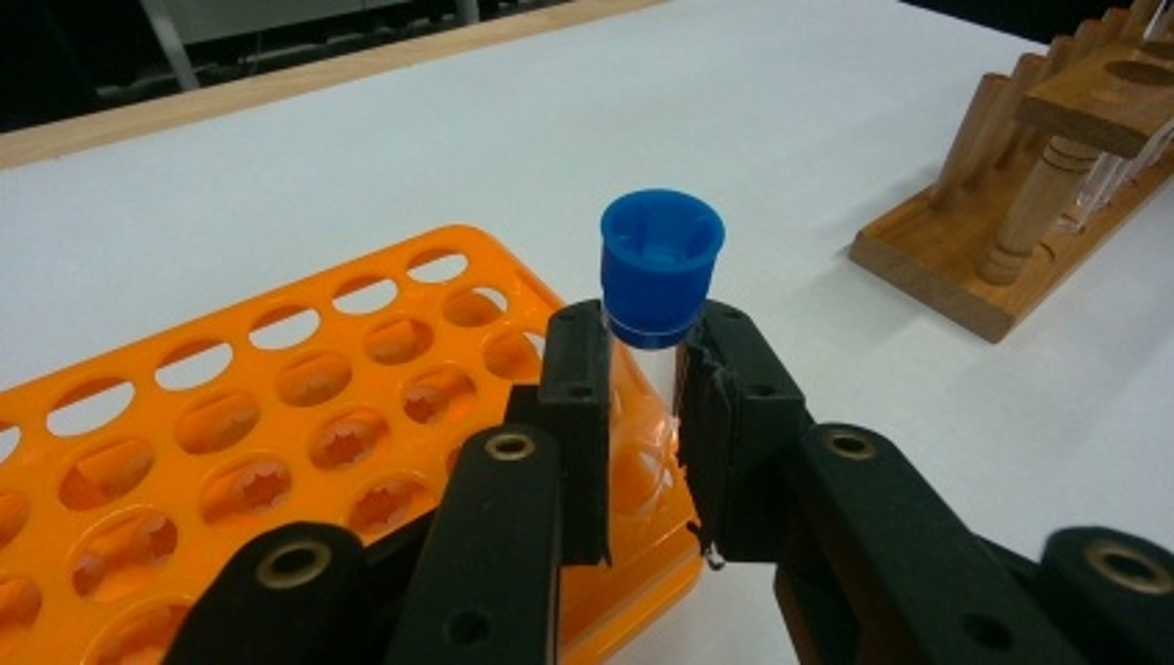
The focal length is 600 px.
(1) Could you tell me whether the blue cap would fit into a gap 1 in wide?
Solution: Yes.
